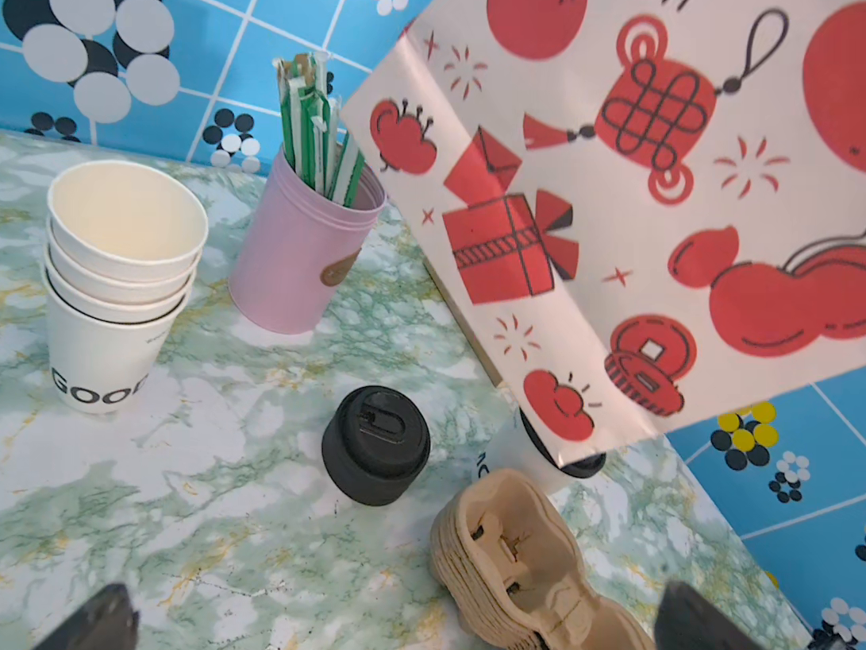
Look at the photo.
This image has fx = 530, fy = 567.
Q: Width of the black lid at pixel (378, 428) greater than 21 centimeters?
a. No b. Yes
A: a
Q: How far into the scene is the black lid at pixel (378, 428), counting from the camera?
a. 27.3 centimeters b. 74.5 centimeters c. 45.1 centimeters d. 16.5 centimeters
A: c
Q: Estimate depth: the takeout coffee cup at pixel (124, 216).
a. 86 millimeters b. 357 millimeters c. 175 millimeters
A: b
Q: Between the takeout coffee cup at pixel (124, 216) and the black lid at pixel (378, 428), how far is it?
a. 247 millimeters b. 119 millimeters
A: a
